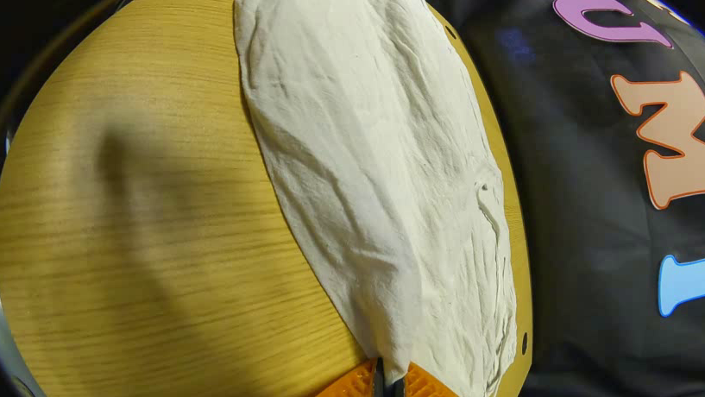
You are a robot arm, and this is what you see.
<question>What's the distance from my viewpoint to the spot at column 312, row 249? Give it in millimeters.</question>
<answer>109mm</answer>
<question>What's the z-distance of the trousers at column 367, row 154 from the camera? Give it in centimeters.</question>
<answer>13.1cm</answer>
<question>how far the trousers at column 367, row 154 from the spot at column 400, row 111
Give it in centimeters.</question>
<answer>8.0cm</answer>
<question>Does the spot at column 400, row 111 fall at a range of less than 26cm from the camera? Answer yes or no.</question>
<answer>Yes</answer>
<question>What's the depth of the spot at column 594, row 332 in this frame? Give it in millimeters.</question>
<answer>384mm</answer>
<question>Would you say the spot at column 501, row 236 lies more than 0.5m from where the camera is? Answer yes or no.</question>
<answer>No</answer>
